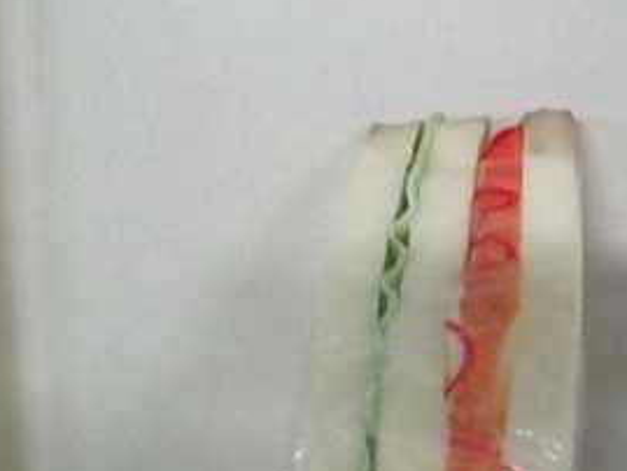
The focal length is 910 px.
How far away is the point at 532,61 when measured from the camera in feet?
0.658

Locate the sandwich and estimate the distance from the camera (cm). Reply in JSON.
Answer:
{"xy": [441, 458], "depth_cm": 14.9}

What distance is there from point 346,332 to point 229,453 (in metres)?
0.081

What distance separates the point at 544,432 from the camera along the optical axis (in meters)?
0.147

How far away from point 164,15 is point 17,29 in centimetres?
3.5

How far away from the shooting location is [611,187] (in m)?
0.200

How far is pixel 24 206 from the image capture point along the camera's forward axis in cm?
23.4

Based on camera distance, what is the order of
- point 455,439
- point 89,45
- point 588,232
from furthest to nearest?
point 89,45
point 588,232
point 455,439

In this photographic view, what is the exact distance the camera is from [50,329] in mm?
238

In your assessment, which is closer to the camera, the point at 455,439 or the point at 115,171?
the point at 455,439

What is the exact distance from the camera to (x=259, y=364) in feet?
0.742

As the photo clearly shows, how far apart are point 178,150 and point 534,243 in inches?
3.76

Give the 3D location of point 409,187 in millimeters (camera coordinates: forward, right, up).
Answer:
(181, 19, 9)

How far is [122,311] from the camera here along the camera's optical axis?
233 mm

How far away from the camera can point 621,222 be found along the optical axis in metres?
0.200

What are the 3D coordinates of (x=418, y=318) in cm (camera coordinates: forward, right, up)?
(16.1, 1.9, -1.5)

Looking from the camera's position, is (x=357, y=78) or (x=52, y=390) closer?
(x=357, y=78)

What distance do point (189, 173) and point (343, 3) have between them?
0.054 m
